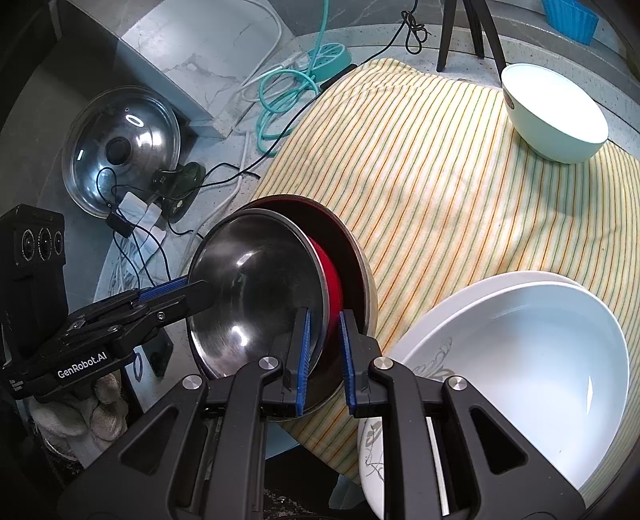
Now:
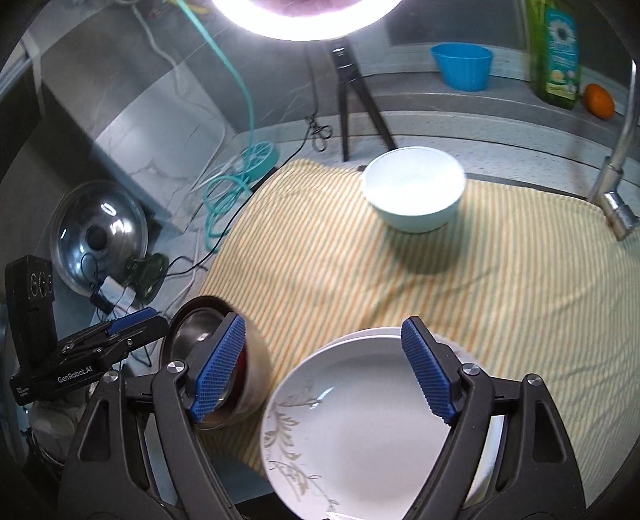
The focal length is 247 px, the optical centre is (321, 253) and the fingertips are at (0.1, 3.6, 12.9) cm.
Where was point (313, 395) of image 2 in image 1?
[447, 363]
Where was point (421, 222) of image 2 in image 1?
[570, 147]
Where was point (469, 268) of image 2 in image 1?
[601, 220]
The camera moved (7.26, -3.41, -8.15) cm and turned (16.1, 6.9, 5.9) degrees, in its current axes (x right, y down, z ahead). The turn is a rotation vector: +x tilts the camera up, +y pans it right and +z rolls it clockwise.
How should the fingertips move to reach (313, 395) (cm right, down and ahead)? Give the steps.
In image 1: (447, 363)
Lens distortion: too large to triangulate
Depth ≈ 18.6 cm
Right of the camera ≈ -0.7 cm
Down from the camera ≈ 12.2 cm
Offset = (right, down, depth) − fingertips = (-0.7, 12.2, 18.6) − (0.1, 3.6, 12.9) = (-0.8, 8.6, 5.7) cm
Between the fingers? no
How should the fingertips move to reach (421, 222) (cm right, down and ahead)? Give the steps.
In image 1: (570, 147)
Lens distortion: too large to triangulate
Depth ≈ 21.3 cm
Right of the camera ≈ 9.2 cm
Down from the camera ≈ -2.9 cm
Offset = (right, down, depth) − fingertips = (9.2, -2.9, 21.3) − (0.1, 3.6, 12.9) = (9.1, -6.5, 8.4) cm
Between the fingers? no
